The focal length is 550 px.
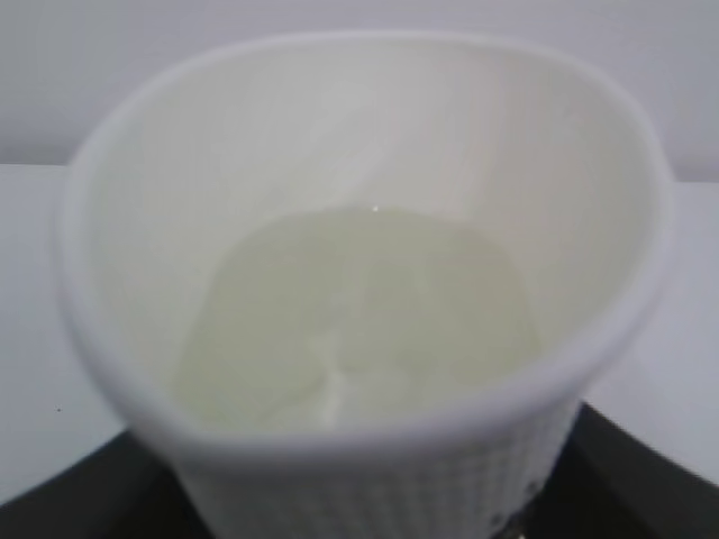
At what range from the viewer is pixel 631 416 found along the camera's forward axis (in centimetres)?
18.3

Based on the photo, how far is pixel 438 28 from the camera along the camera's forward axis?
0.913ft

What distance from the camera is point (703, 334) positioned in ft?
0.704

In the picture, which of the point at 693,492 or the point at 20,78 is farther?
the point at 20,78

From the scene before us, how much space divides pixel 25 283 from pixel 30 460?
8.1 centimetres

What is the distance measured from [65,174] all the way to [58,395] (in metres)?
0.137

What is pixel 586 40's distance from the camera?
0.930 feet

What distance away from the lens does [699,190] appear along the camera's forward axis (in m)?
0.301

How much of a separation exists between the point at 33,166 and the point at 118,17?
3.35 inches

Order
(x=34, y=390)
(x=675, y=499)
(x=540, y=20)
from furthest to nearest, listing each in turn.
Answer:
(x=540, y=20)
(x=34, y=390)
(x=675, y=499)

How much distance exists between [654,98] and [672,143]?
3.5cm

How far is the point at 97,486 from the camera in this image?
0.224ft

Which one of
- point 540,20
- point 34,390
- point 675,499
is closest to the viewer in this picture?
point 675,499

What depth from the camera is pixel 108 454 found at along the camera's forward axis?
7.5 centimetres

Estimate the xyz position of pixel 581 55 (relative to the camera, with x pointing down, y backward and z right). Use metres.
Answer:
(-0.101, -0.288, 0.115)

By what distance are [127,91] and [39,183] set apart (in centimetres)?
6.7

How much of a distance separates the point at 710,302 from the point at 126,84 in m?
0.295

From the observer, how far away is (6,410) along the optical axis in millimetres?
171

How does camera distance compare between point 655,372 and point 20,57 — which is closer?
point 655,372

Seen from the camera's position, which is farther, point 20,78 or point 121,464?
point 20,78

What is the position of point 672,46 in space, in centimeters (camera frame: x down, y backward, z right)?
(-10.5, -28.7, 16.1)

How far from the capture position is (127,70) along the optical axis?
0.945ft

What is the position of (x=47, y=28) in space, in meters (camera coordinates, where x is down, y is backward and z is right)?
(-0.109, -0.274, -0.153)
